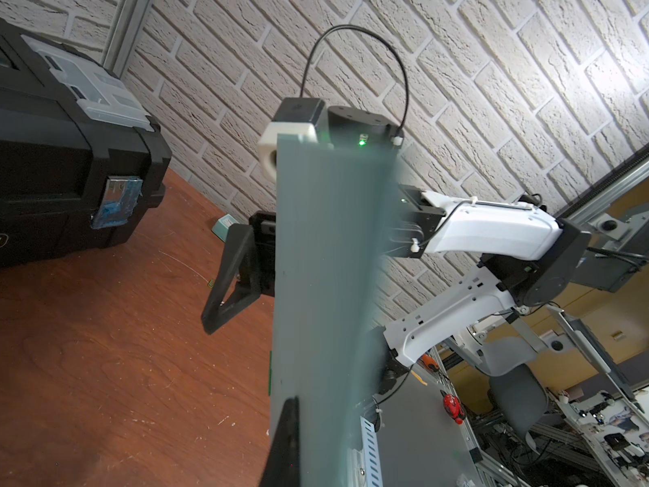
1. How far back from the lens is point (111, 372)? Measure in millimetres.
285
2. I need to know if point (503, 306) is closer than 1000 millimeters to the camera. True or false?
True.
3. I need to know which of point (385, 363) and point (25, 419) is farther from the camera.
point (385, 363)
